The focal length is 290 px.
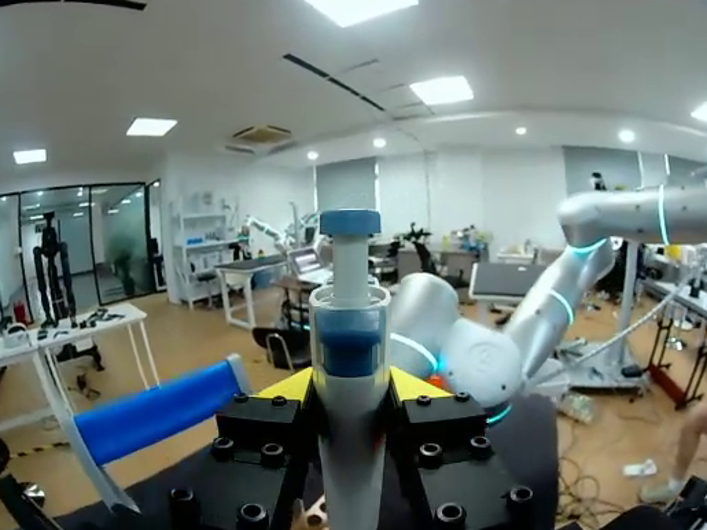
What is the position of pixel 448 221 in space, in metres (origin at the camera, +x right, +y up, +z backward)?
(1.720, 0.780, -5.066)

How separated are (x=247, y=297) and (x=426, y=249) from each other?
2036 mm

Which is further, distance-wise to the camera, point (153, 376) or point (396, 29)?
point (153, 376)

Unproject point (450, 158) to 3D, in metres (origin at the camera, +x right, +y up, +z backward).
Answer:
(1.771, 1.920, -4.833)

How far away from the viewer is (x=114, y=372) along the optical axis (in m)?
1.92

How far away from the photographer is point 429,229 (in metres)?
5.31

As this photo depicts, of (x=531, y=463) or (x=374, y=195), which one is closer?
(x=531, y=463)

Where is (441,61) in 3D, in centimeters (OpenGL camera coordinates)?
(79.1, 180.9, -204.6)

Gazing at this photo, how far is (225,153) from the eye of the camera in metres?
4.72

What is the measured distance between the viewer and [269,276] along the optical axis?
5135 millimetres

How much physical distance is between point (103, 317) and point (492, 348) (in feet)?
6.65

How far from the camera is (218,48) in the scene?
1.61 meters

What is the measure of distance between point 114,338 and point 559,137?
7.04 metres

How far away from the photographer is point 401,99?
300.9 cm

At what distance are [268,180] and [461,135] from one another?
3.84 m

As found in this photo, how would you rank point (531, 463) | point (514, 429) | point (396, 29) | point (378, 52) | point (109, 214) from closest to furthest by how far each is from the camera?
point (531, 463), point (514, 429), point (396, 29), point (378, 52), point (109, 214)

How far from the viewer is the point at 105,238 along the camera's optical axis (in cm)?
404.7

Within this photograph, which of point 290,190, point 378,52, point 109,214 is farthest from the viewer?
point 290,190

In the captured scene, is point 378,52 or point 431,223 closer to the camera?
point 378,52

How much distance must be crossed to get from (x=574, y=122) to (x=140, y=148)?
20.978 ft

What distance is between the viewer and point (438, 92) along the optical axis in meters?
2.64

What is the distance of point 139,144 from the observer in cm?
326.3

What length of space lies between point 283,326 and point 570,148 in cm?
533.7
